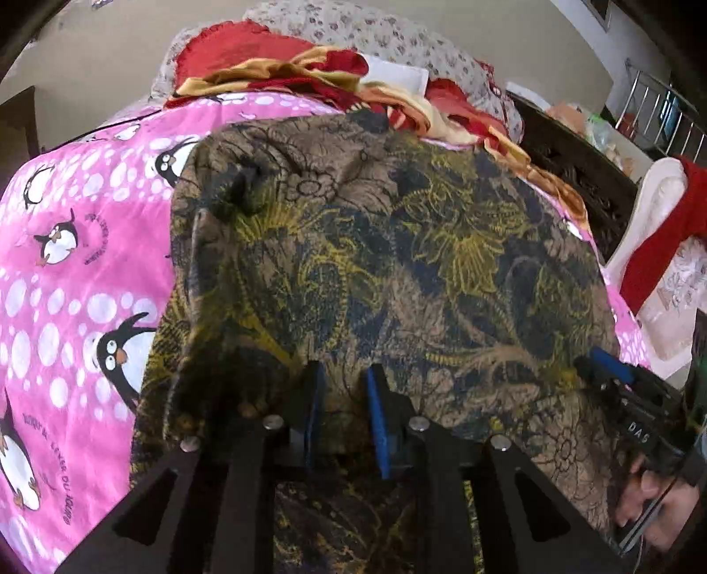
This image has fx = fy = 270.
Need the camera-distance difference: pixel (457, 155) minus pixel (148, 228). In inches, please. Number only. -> 3
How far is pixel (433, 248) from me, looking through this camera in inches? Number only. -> 6
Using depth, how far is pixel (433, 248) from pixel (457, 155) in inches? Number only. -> 5
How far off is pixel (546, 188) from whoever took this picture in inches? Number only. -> 17
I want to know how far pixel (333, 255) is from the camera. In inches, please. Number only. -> 6
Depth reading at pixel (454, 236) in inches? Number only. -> 7
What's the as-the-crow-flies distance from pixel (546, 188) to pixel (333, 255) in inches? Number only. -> 22
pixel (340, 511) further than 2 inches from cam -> yes
